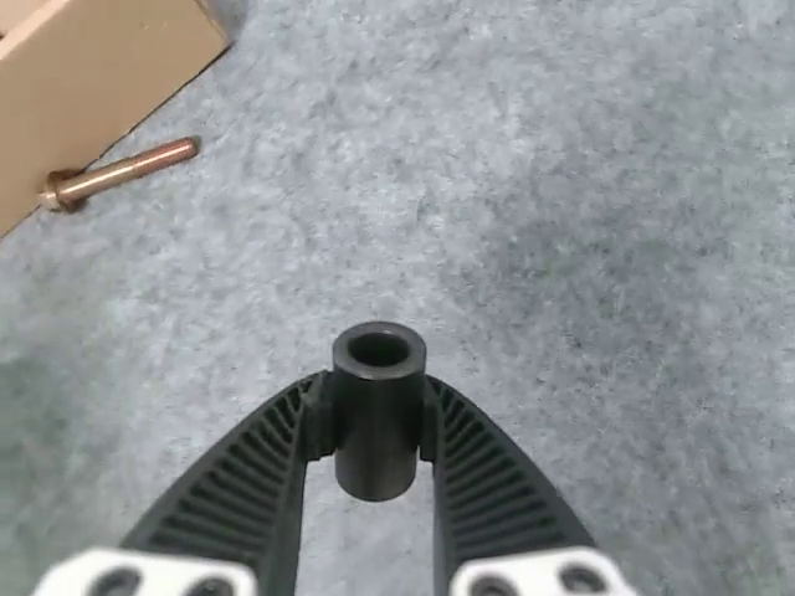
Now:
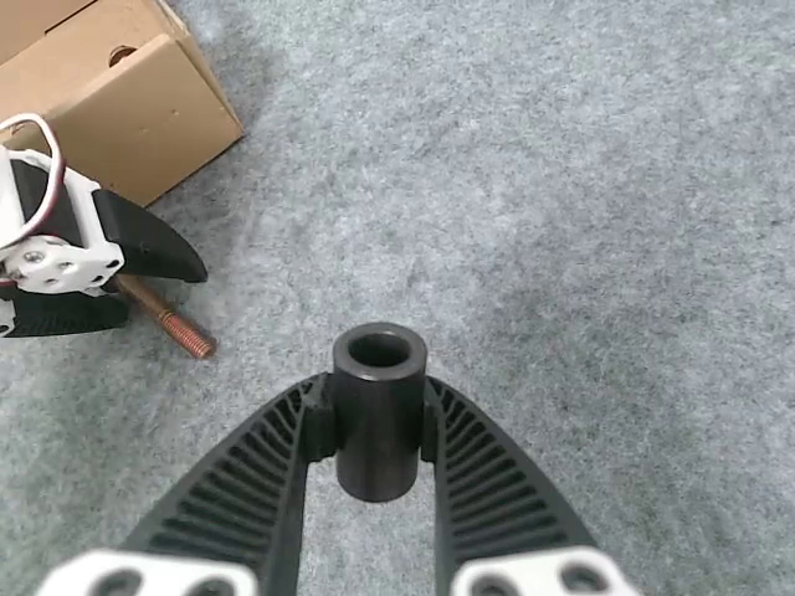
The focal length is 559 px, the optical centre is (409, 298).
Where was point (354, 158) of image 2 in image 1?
[355, 72]
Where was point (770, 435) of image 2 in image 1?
[782, 370]
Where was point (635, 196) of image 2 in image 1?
[663, 116]
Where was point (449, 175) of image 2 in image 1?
[460, 92]
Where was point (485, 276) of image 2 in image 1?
[499, 207]
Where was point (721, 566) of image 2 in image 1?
[723, 496]
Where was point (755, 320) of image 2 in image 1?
[780, 254]
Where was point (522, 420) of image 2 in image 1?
[535, 358]
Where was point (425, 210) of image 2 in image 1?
[435, 133]
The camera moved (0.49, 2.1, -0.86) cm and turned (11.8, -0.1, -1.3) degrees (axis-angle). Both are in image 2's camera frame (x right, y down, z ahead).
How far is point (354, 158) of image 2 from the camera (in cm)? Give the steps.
In image 1: (355, 72)
Lens distortion: small
Without the rotation = (355, 72) rotated by (-11.8, 0.1, 1.3) degrees = (363, 196)
Parallax in y = 196 − 158 = 38 px
Pixels from centre = 196 − 298 = -102 px
Depth = (focal length × move down − pixels from centre × move ahead) / parallax = (559 × 2.1 − (-102) × (-0.86)) / 38 = (1173.9 − 87.72) / 38 = 1086.18 / 38 = 28.6 cm
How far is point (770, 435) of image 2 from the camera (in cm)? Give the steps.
In image 1: (782, 370)
Lens distortion: small
Without the rotation = (782, 370) rotated by (-11.8, 0.1, 1.3) degrees = (800, 501)
Parallax in y = 501 − 435 = 66 px
Pixels from centre = 501 − 298 = 203 px
Depth = (focal length × move down − pixels from centre × move ahead) / parallax = (559 × 2.1 − 203 × (-0.86)) / 66 = (1173.9 − (-174.58)) / 66 = 1348.48 / 66 = 20.4 cm
